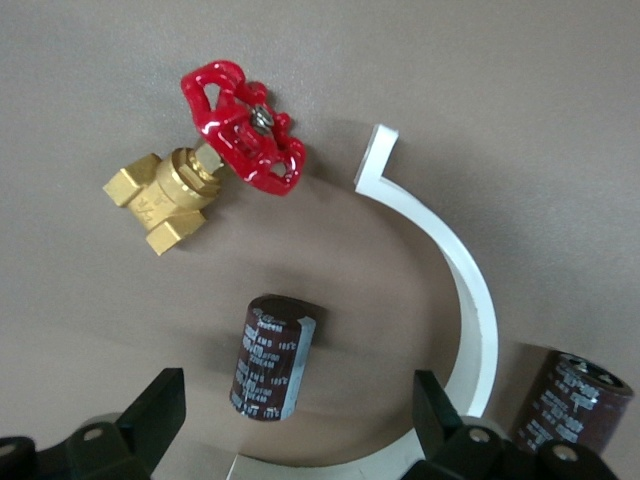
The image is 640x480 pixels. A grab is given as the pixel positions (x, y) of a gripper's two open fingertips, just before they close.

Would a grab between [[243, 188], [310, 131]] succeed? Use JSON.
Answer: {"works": true}

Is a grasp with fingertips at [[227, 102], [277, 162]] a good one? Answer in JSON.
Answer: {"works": false, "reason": "too_narrow"}

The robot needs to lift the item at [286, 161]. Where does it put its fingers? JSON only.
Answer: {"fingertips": [[212, 168], [295, 95]]}

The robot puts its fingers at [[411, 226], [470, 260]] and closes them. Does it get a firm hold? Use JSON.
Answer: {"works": false, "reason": "too_narrow"}

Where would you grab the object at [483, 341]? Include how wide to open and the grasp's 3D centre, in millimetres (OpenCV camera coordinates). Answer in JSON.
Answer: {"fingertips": [[420, 274], [486, 243]], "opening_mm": 31, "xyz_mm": [57, 6, 168]}

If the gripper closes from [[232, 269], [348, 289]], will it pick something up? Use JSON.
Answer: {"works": false, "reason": "slips"}

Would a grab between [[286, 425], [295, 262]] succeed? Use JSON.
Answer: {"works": true}

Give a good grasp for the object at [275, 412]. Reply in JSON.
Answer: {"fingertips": [[220, 334], [330, 358]]}

